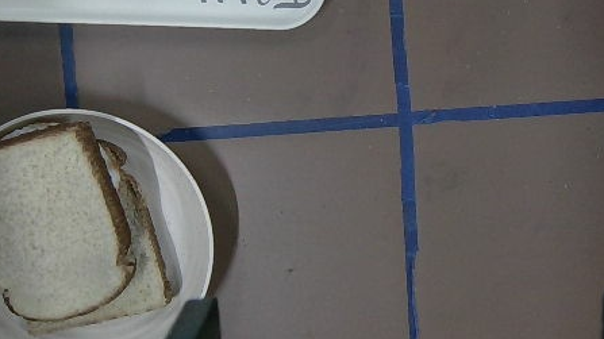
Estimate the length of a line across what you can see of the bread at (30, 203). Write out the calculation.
True size: about 13.6 cm
Edge pixels: (6, 140), (73, 315)
Size in the image = sqrt((73 - 6)^2 + (315 - 140)^2) = 187 px
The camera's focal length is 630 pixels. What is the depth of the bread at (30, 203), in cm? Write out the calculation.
Distance from the camera = focal length * true size / size in the image = 630 * 13.6 / 187 = 45.8 cm
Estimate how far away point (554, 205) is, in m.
0.472
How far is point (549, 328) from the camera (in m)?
0.479
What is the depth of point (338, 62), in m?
0.464
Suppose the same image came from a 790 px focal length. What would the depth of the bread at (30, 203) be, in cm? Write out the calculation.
Distance from the camera = focal length * true size / size in the image = 790 * 13.6 / 187 = 57.5 cm
